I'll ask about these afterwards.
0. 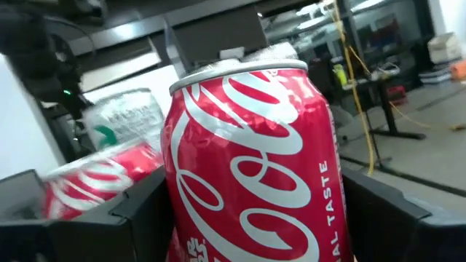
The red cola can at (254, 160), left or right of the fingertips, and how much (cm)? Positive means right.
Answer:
-0.6
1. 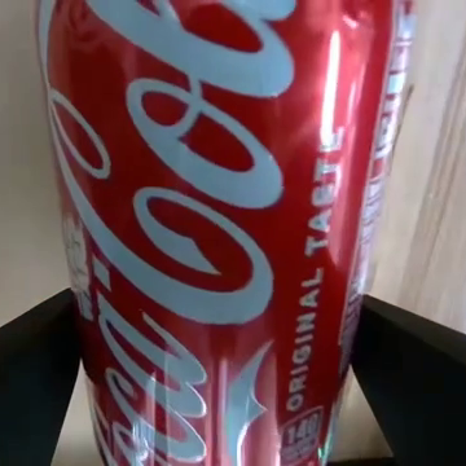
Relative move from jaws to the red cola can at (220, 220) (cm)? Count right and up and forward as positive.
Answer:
(-0.5, +3.5, -3.6)
